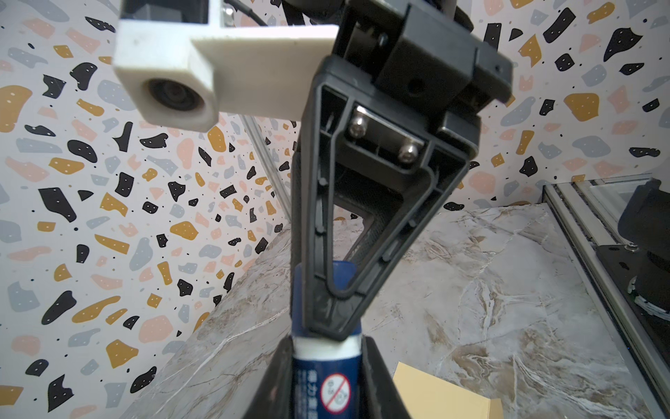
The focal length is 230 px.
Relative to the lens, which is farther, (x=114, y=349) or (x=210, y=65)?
(x=114, y=349)

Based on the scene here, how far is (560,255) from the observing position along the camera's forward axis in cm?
38.5

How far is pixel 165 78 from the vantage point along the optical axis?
0.087 m

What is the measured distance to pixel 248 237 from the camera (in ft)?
2.376

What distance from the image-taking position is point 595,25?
1.293ft

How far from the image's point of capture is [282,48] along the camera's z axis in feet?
0.296

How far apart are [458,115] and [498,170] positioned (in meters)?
0.589

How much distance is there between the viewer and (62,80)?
0.408 meters

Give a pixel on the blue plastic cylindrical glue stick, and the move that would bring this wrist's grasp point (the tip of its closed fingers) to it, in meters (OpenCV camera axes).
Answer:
(321, 374), offset (-0.002, -0.007, -0.022)

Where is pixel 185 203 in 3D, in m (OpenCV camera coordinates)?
(-0.352, -0.041, 0.571)

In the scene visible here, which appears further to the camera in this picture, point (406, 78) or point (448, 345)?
point (448, 345)

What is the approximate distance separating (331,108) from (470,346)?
0.364 metres

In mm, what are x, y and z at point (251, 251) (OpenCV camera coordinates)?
(-244, 89, 731)

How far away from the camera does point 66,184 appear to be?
0.404m

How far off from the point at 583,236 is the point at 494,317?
8.86 inches

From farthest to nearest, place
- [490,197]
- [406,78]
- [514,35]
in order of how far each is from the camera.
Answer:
[490,197] → [514,35] → [406,78]

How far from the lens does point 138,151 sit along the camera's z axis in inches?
19.46

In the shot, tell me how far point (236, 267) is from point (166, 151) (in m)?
0.328
